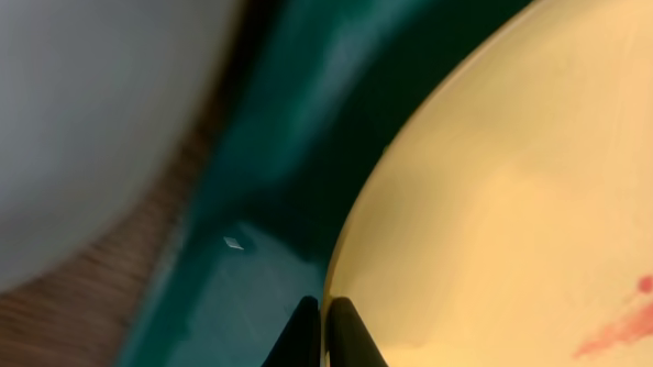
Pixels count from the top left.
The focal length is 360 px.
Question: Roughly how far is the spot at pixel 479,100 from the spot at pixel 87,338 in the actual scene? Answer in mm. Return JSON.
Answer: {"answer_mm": 135}

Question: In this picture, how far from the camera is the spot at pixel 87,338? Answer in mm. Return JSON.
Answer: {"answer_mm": 109}

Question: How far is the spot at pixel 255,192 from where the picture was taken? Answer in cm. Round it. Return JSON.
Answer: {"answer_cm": 10}

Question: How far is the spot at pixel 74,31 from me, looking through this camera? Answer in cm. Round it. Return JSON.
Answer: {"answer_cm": 8}

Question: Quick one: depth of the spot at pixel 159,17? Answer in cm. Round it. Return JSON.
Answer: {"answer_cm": 8}

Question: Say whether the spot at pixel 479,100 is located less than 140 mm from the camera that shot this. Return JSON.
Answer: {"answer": true}

